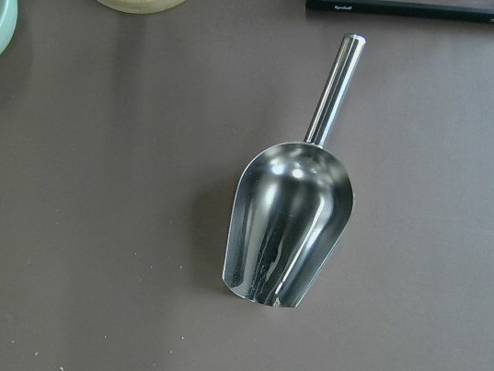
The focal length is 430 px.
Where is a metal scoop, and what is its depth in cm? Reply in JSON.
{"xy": [292, 204], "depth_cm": 36.6}
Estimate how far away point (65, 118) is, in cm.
39.5
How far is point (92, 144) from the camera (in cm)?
39.3
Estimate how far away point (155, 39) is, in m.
0.398
